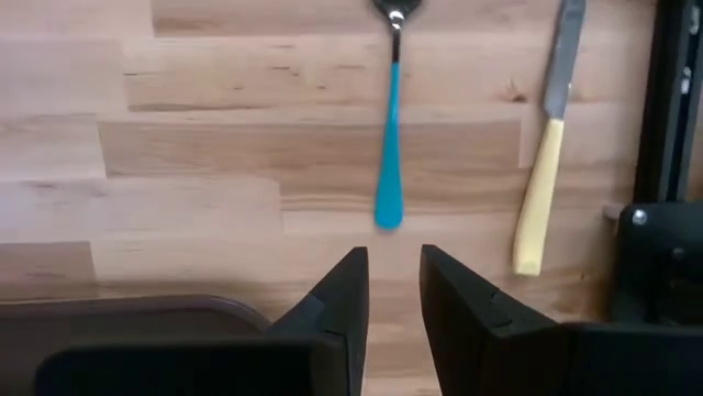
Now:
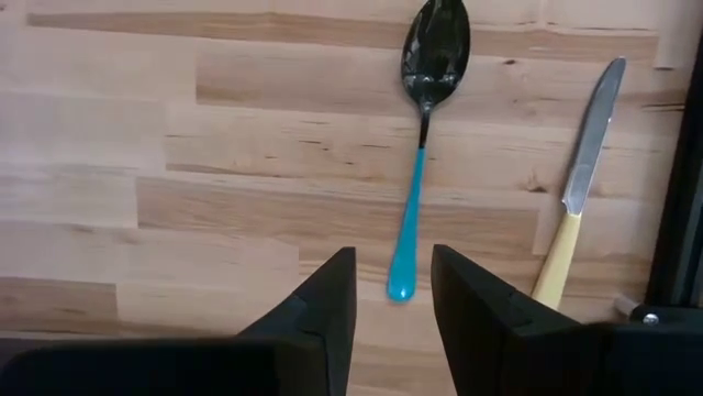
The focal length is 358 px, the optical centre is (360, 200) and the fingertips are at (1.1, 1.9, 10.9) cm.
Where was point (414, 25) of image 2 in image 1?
out of view
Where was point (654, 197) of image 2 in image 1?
[634, 97]
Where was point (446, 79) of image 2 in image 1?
out of view
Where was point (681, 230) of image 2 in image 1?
[663, 125]
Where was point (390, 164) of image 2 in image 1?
[364, 85]
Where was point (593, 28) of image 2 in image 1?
out of view
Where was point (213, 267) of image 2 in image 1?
[191, 213]
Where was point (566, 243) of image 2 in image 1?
[549, 158]
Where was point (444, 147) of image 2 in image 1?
[418, 62]
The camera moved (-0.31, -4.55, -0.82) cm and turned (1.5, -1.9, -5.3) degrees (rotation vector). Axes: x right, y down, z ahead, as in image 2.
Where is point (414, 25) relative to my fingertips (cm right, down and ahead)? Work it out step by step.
Same point in image 1: out of view, so can't triangulate
Estimated depth ≈ 21.4 cm
Right of the camera = (x - centre x) * depth / focal length = (414 - 360) * 21.4 / 358 = 3.2 cm
Down from the camera = (y - centre y) * depth / focal length = (25 - 200) * 21.4 / 358 = -10.5 cm
Offset = (right, down, depth) - fingertips = (3.2, -10.5, 21.4) - (1.1, 1.9, 10.9) = (2.1, -12.4, 10.5) cm
Between the fingers? no
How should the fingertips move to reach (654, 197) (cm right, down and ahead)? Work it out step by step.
Same point in image 1: (634, 97)
Lens distortion: small
With the camera's turn undone = (634, 97) rotated by (-1.5, 1.9, 5.3) degrees = (660, 131)
Disparity in y = 131 - 197 = -66 px
Pixels from centre = 131 - 200 = -69 px
Depth = (focal length * move down - pixels from centre * move ahead) / disparity = (358 * (-4.55) - (-69) * (-0.82)) / (-66) = (-1628.9 - 56.58) / (-66) = -1685.48 / (-66) = 25.5 cm
Right of the camera ≈ 21.2 cm
Down from the camera ≈ -0.2 cm
Offset = (right, down, depth) - fingertips = (21.2, -0.2, 25.5) - (1.1, 1.9, 10.9) = (20.1, -2.1, 14.6) cm
Between the fingers? no
